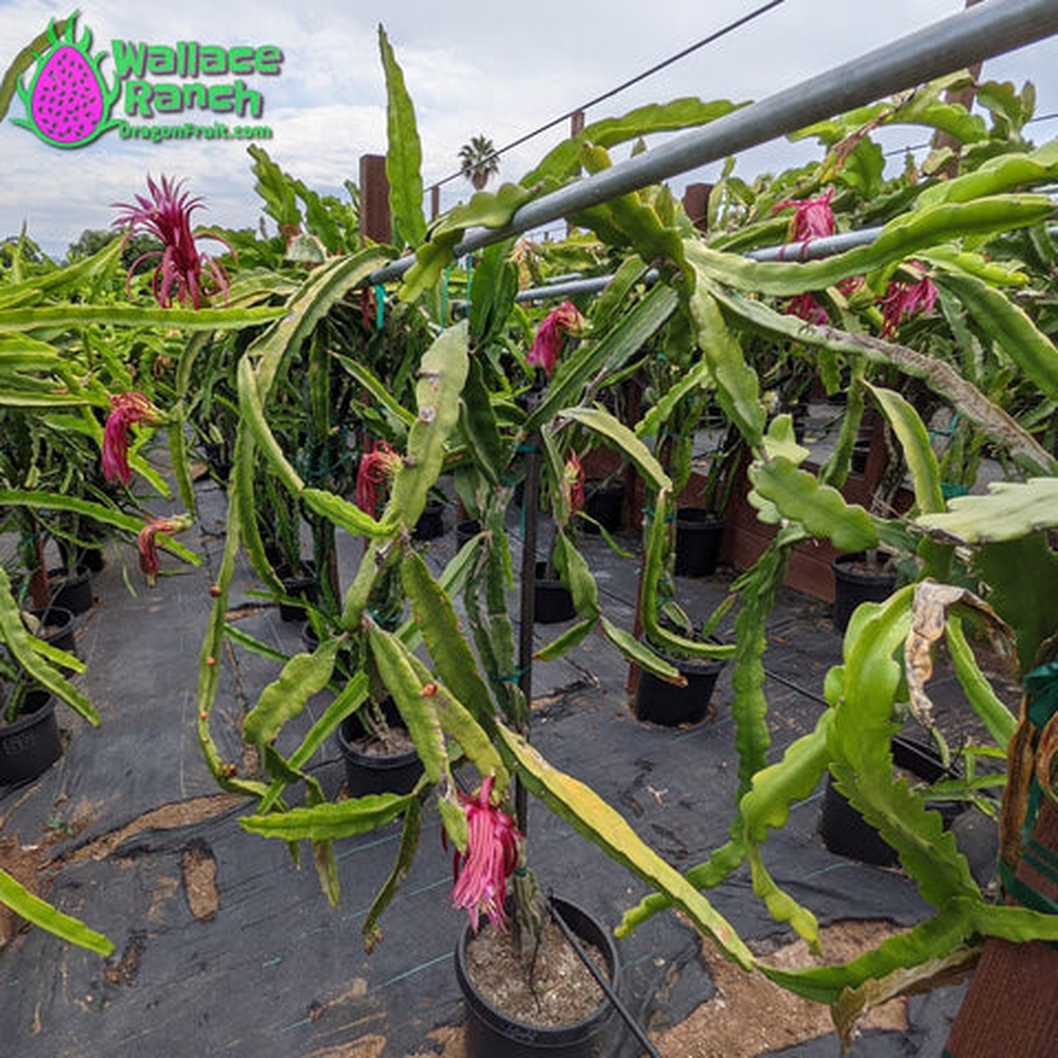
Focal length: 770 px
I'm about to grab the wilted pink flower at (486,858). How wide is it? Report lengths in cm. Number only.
9.5

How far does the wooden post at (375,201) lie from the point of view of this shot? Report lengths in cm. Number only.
222.8

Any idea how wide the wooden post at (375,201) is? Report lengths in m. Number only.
0.083

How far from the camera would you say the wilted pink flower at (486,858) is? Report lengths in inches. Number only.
47.9

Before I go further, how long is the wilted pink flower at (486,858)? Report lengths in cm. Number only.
24.6

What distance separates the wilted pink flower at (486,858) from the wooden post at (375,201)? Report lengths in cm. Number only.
182.4

